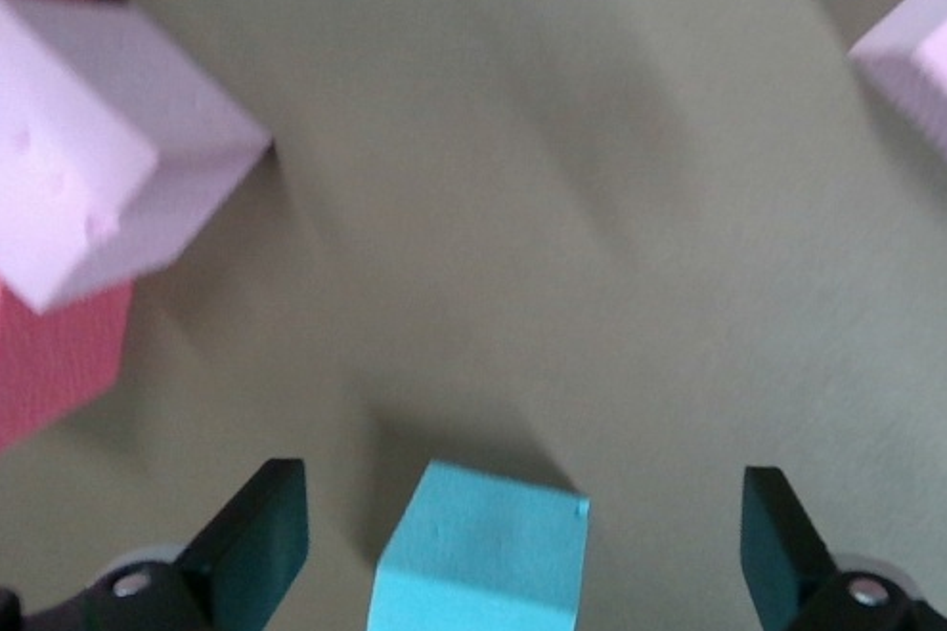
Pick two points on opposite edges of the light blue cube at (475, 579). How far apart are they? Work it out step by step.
Real size ≈ 5.9 cm
Edges: (378, 564), (580, 597)
Size in the image = sqrt((580 - 378)^2 + (597 - 564)^2) = 205 px
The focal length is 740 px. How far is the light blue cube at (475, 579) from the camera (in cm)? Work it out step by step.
Depth = focal length * real size / size in the image = 740 * 5.9 / 205 = 21.3 cm
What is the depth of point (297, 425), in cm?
26.9
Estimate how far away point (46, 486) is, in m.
0.28
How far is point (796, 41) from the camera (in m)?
0.23
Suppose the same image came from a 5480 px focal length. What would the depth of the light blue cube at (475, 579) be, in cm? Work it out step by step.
Depth = focal length * real size / size in the image = 5480 * 5.9 / 205 = 157.7 cm
